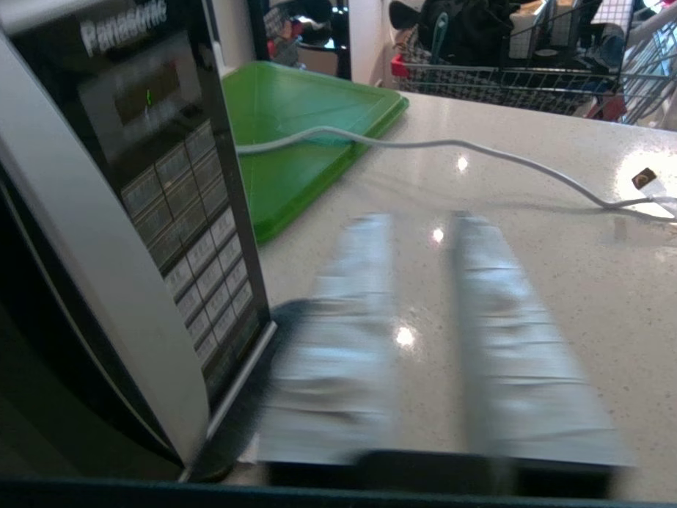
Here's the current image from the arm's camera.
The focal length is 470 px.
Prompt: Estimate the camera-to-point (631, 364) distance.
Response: Approximately 376 millimeters

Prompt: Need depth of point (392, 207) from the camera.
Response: Approximately 572 millimeters

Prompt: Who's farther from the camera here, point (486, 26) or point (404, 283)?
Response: Point (486, 26)

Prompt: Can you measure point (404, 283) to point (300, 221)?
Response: Approximately 163 millimeters

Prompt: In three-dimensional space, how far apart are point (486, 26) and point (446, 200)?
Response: Approximately 788 millimeters

